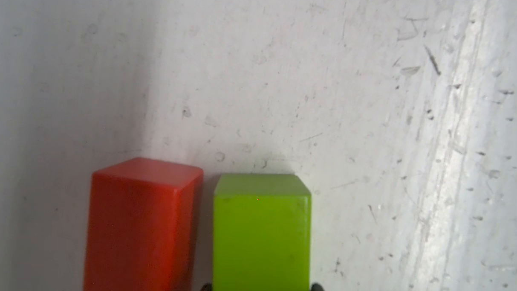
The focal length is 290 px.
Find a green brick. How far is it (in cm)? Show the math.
Location: (261, 204)
Edge pixels: (213, 283), (309, 285)
Span in the image = √((309 − 213)² + (285 − 283)²) = 96 px
Actual span ≈ 2.8 cm
Distance = focal length × actual span ÷ span in the image = 290 × 2.8 ÷ 96 = 8.5 cm
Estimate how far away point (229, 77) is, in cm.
11.4
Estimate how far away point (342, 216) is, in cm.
11.3
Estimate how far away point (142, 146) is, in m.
0.119
